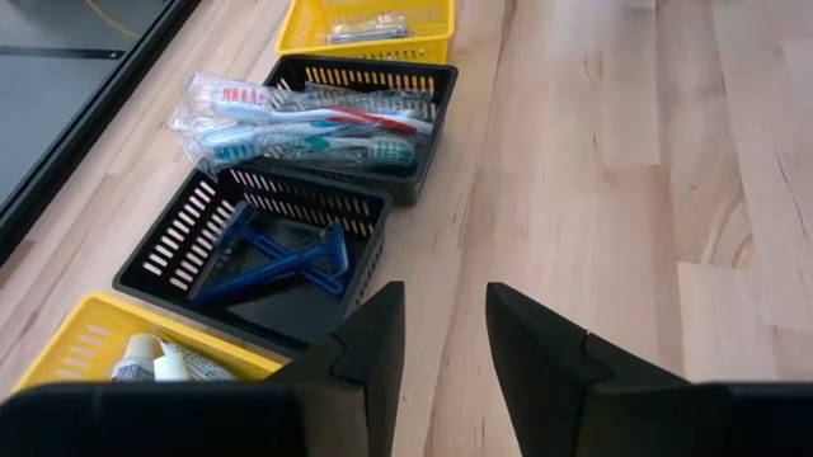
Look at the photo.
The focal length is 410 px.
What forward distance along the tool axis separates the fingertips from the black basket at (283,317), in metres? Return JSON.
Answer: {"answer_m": 0.151}
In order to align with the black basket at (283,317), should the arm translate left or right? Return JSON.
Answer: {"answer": "left"}
